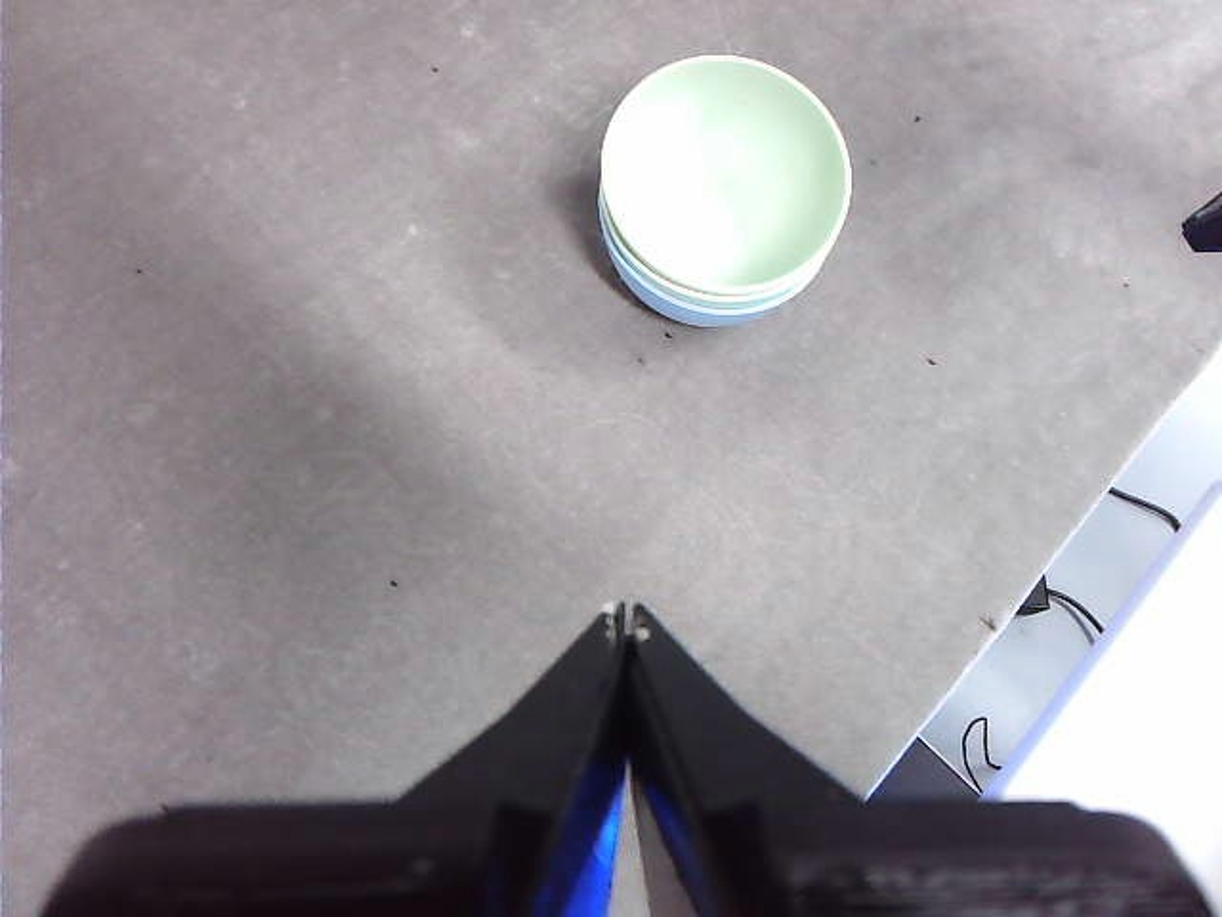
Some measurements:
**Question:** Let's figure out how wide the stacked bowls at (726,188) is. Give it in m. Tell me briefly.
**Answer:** Side to side, the width of the stacked bowls at (726,188) is about 0.140 m.

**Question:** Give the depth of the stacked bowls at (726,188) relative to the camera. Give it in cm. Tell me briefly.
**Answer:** The distance from the camera to the stacked bowls at (726,188) is 53.4 cm.

